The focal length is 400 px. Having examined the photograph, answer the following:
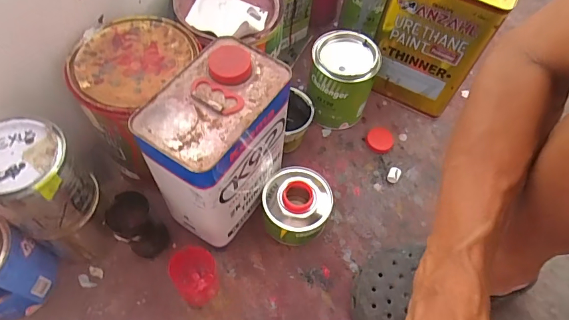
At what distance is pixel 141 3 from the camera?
1.917ft

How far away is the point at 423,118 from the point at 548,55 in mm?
443

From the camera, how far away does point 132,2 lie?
57.4 centimetres

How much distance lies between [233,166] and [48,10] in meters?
0.310

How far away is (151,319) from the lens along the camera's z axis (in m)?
0.548

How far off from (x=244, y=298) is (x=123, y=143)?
0.884 feet

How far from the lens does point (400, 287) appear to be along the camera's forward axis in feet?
1.782

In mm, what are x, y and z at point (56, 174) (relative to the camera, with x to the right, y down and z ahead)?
(-235, 15, 415)

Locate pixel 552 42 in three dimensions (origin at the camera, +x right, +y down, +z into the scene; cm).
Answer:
(20.4, -9.0, 30.9)

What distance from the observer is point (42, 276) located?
53.0 centimetres

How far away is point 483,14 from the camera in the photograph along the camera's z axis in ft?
1.781

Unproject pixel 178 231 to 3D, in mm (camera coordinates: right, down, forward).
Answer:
(-158, 107, 603)

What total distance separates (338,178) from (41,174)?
42.5cm

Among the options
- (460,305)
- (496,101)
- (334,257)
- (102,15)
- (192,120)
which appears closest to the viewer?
(460,305)

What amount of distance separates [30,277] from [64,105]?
0.240 m

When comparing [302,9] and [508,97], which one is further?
[302,9]

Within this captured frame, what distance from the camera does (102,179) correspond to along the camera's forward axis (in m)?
0.660

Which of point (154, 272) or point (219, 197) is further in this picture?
point (154, 272)

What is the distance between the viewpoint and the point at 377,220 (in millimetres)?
639

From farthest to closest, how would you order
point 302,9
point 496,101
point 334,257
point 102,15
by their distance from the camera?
point 302,9, point 334,257, point 102,15, point 496,101

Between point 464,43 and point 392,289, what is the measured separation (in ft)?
1.231

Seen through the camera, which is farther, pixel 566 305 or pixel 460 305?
pixel 566 305

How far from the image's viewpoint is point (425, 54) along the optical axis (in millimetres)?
648
